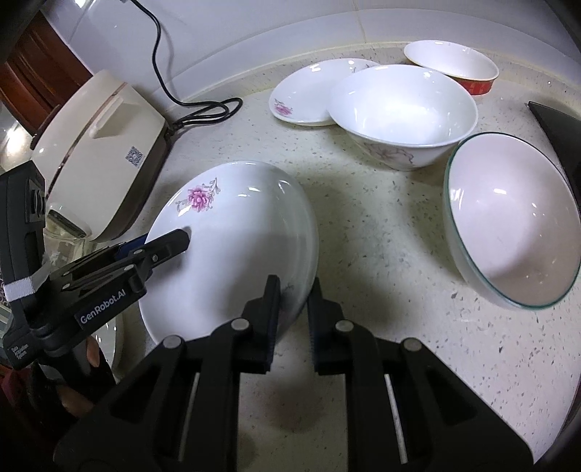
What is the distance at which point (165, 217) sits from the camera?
16.7 cm

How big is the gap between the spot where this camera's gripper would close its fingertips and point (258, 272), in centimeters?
3.0

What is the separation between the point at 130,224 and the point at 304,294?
316 mm

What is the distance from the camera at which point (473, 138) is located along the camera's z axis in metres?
0.09

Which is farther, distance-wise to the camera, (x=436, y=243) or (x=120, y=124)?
(x=120, y=124)

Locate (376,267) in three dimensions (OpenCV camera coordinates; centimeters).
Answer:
(5.5, 2.4, 13.9)

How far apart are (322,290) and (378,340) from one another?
0.07 metres

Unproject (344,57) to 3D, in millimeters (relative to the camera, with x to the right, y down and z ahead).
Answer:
(73, -238, 234)

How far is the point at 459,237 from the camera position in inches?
3.01

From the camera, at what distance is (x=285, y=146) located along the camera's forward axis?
0.729 ft

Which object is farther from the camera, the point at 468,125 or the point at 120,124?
the point at 120,124

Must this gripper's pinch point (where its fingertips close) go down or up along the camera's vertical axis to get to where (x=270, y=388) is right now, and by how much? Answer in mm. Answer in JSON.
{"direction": "down", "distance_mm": 71}

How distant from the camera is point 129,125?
240 millimetres

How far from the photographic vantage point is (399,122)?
17.4 cm

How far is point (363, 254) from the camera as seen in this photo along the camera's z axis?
14.6 cm

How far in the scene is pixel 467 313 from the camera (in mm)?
101

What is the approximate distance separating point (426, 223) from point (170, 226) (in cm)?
19.8

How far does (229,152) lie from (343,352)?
252mm

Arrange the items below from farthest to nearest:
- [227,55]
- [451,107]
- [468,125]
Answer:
[227,55] > [451,107] > [468,125]

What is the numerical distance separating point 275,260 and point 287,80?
0.25 meters

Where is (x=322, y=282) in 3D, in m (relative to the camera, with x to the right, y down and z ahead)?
(0.021, 0.034, 0.148)

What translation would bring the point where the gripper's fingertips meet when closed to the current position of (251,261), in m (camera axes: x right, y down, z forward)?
(-0.029, -0.015, 0.023)

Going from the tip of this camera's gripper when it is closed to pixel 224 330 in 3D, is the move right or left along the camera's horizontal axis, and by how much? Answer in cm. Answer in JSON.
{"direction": "left", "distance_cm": 2.6}

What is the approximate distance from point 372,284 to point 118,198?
0.32 meters

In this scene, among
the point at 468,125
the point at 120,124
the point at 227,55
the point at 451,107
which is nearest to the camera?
the point at 468,125

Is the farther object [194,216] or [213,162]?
[213,162]

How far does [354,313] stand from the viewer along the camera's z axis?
131mm
